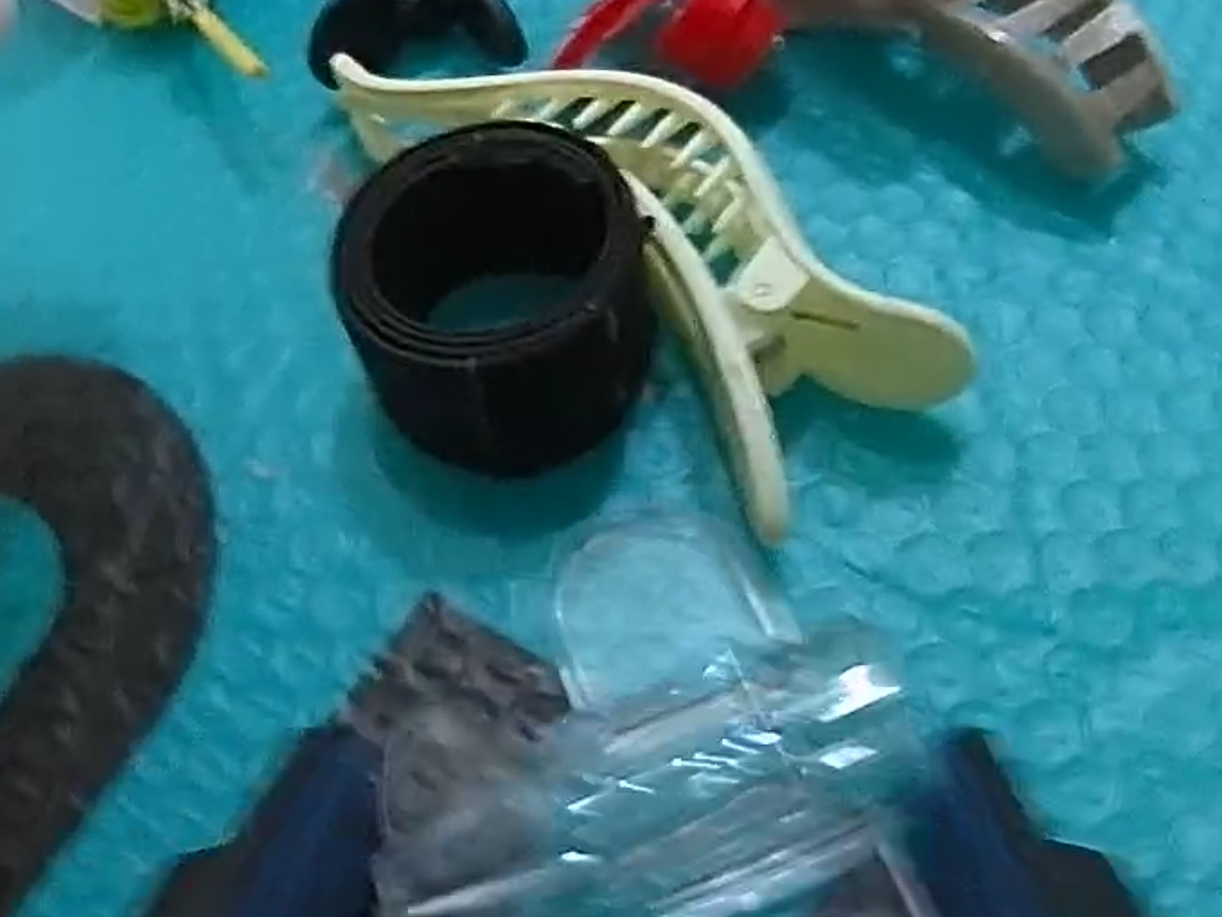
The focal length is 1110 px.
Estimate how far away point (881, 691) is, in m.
0.110
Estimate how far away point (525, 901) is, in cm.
10.8
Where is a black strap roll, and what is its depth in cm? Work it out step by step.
Location: (482, 204)
Edge pixels: (432, 141), (578, 456)
Size in pixels = sqrt((578 - 432)^2 + (456 - 141)^2) = 347 px
Real size: about 4.7 cm
Distance = focal length * real size / size in pixels = 1110 * 4.7 / 347 = 15.0 cm
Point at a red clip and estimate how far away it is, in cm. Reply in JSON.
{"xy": [712, 35], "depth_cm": 16.8}
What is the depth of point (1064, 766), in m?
0.120
